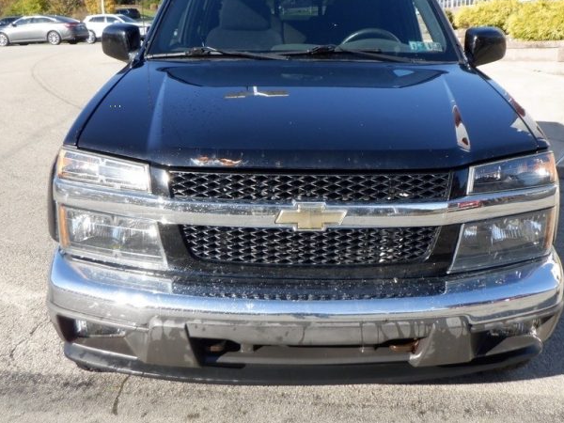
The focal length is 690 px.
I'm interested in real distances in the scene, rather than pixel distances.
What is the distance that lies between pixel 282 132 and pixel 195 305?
70 cm

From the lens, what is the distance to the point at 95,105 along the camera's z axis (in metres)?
2.89

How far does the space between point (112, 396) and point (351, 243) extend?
1310 millimetres

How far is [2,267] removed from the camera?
442 centimetres

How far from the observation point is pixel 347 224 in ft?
7.90

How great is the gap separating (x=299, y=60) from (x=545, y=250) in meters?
1.53

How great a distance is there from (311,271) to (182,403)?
94cm

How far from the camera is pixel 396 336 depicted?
2.40 metres

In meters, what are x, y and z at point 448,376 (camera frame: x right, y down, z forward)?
(0.63, 0.62, 2.59)

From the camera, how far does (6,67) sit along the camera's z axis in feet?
57.1

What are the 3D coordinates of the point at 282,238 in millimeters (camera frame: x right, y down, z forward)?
(2, 96, 2471)

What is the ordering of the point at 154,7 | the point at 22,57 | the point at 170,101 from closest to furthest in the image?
the point at 170,101 < the point at 22,57 < the point at 154,7

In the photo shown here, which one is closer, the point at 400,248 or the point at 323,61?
the point at 400,248

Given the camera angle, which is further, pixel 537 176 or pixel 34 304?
pixel 34 304

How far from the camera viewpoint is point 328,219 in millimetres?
2400

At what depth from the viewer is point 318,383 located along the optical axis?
8.16 ft

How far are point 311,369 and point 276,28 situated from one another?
2058 mm

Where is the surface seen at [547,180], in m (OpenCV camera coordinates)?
(1.01, -0.12, 2.59)

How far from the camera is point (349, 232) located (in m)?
2.46

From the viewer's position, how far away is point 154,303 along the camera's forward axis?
2.41 metres

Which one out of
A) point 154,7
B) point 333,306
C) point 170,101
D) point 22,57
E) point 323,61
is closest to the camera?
point 333,306

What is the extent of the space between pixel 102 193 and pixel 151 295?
42 cm

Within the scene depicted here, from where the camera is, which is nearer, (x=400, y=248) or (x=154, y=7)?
(x=400, y=248)
